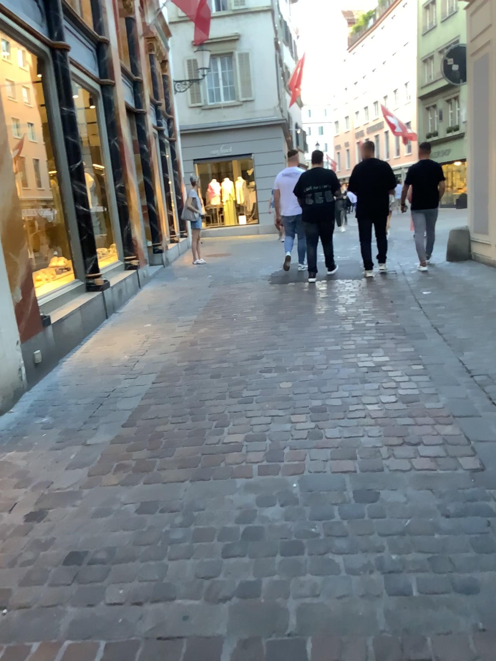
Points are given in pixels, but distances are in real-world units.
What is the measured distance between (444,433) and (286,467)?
83cm

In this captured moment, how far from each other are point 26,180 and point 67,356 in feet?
5.09

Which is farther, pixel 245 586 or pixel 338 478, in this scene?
pixel 338 478

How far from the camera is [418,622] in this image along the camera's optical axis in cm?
159

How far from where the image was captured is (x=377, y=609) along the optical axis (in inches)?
65.1

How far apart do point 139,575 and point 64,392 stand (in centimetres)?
230

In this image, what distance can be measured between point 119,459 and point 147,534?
739mm

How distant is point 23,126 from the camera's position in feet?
14.6

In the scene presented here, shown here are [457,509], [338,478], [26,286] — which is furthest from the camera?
[26,286]

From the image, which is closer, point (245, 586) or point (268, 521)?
point (245, 586)

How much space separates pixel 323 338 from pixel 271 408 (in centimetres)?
146

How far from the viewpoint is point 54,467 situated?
2.83m

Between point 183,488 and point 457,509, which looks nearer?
point 457,509

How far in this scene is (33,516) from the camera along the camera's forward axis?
7.83ft

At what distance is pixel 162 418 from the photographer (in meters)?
3.31

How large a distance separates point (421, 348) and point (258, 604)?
2784 mm

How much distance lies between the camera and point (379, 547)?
193 centimetres

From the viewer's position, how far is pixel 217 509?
7.43ft

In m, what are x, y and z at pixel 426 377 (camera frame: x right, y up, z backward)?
(1.16, -0.35, -3.53)

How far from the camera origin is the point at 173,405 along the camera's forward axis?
3500 mm

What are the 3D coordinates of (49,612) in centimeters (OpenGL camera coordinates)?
(-65, -95, -180)

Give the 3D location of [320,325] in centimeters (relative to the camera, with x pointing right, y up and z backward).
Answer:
(67, -2, -499)

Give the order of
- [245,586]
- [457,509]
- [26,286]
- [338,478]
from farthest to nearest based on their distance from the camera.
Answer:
[26,286] → [338,478] → [457,509] → [245,586]
